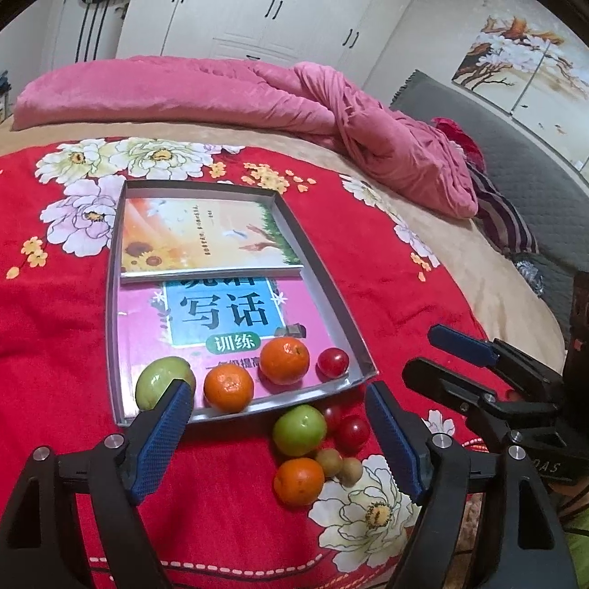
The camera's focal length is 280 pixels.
Q1. Is the red tomato at (x=333, y=361) positioned on the right or on the left of the grey tray at (x=113, y=317), as seen in the image?
A. right
B. left
A1. A

Q2. To get to the red tomato at (x=333, y=361), must the green fruit at (x=162, y=374) move right or left in the picture?
A. left
B. right
A2. B

Q3. Camera-relative depth: does the red tomato at (x=333, y=361) move closer or farther to get to the green fruit at (x=162, y=374)?
A. farther
B. closer
A3. B

Q4. Is a finger opening of 1 centimetre too small for the red tomato at (x=333, y=361)?
A. No
B. Yes
A4. B

